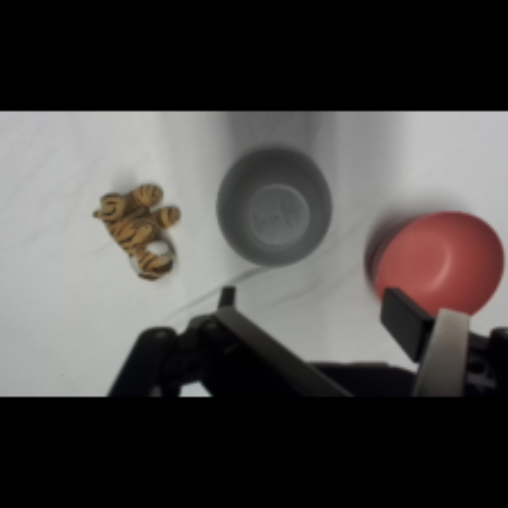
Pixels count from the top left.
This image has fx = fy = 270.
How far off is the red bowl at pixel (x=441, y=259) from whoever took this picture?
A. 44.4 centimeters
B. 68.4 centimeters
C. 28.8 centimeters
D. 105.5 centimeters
A. 44.4 centimeters

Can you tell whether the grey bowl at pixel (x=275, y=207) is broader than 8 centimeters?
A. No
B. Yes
B. Yes

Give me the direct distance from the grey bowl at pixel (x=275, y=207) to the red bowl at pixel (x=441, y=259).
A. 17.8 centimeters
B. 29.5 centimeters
B. 29.5 centimeters

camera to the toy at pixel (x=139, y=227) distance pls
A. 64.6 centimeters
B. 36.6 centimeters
B. 36.6 centimeters

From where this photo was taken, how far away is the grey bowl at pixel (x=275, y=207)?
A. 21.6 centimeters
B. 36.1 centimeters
B. 36.1 centimeters

